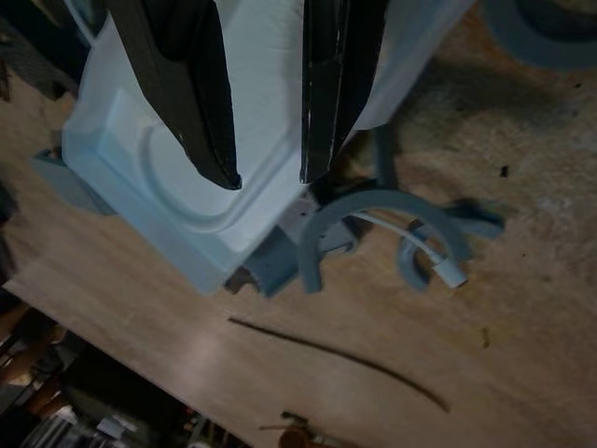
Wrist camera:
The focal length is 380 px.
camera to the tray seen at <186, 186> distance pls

That's 18.1 cm.

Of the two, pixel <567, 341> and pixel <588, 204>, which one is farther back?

Farther: pixel <567, 341>

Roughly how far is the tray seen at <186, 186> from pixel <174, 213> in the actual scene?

It comes to 1.6 cm.

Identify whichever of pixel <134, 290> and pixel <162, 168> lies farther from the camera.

Pixel <134, 290> is further.

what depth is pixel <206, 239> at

Maybe 18.5 cm.

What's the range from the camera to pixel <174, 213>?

18.7 cm, roughly.

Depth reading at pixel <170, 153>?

Pixel <170, 153> sits about 17.8 cm away.

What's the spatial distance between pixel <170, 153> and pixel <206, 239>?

Close to 4.4 cm.

